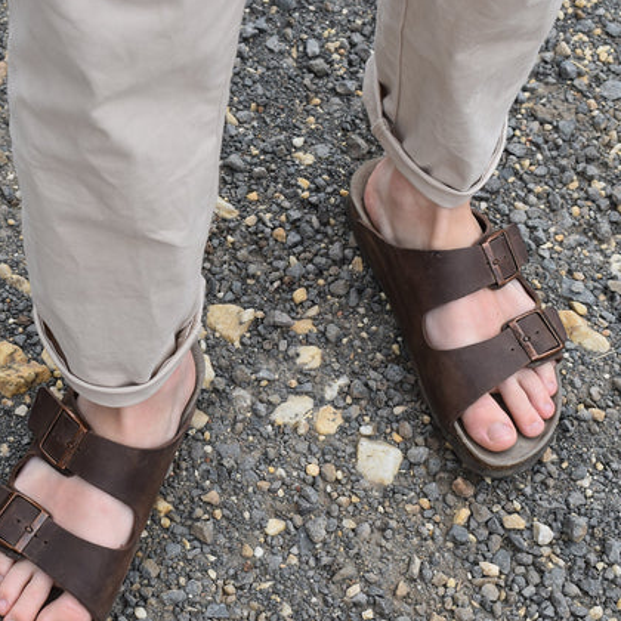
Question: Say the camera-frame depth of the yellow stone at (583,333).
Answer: 43.4 inches

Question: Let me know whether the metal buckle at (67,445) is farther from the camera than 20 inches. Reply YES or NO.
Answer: YES

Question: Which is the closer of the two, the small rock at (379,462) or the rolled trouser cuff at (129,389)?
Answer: The rolled trouser cuff

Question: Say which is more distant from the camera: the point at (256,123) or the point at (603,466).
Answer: The point at (256,123)

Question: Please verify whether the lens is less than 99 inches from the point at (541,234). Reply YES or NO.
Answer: YES

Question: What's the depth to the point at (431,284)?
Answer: 40.1 inches

